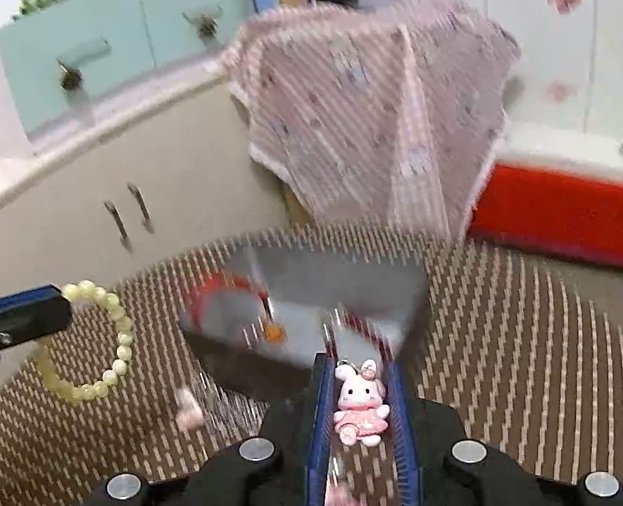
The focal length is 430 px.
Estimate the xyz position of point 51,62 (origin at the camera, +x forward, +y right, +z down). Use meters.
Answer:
(0.724, -0.552, -0.393)

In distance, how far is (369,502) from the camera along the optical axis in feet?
0.708

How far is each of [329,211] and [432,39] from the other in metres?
0.523

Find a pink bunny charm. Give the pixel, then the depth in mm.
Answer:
(360,412), 113 mm

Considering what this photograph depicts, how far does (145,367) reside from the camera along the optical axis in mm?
334

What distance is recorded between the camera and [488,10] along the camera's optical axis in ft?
4.141

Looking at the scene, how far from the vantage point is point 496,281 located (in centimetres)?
33.8

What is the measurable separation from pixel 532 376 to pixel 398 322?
105 millimetres

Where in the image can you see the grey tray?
[403, 317]

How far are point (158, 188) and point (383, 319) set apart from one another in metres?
0.764

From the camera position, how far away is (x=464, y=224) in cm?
123.1

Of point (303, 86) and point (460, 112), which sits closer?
point (303, 86)

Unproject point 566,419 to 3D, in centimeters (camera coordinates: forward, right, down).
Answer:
(22.5, 15.8, 10.6)

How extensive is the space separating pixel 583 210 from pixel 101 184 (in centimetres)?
131.1

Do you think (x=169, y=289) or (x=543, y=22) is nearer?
(x=169, y=289)

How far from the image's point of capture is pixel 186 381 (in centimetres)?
31.5

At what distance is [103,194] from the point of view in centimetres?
82.2

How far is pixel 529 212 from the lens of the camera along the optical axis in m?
1.258
